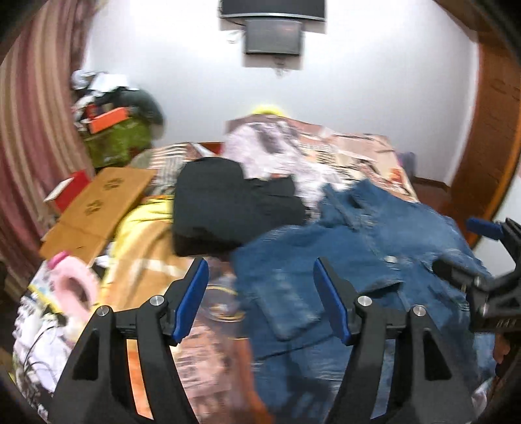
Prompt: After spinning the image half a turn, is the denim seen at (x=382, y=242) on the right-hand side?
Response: no

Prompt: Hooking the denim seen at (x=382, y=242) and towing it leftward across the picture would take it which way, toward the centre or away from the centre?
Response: toward the centre

